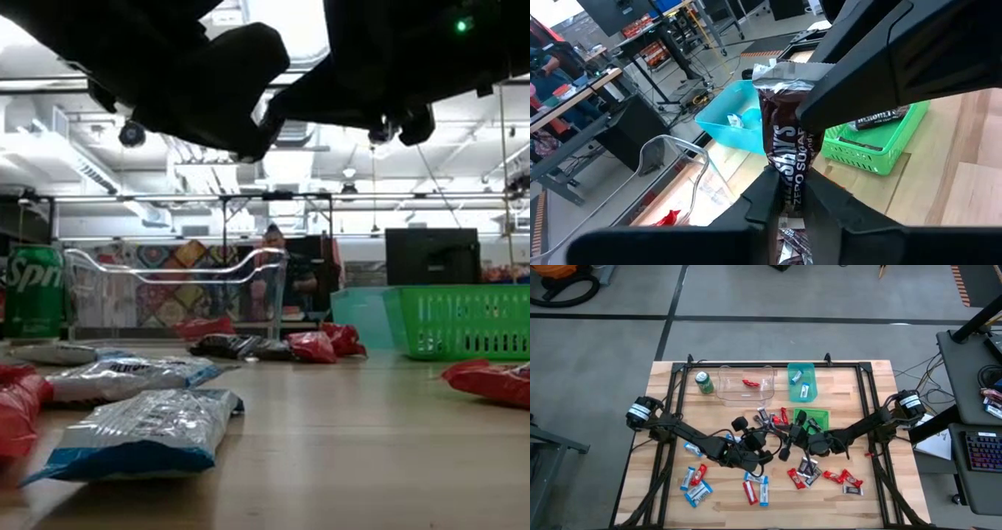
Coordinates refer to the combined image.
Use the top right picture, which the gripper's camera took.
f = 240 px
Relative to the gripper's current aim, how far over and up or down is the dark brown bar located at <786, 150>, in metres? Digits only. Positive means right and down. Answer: [-0.003, -0.017]
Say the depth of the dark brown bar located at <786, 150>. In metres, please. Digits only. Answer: 0.095
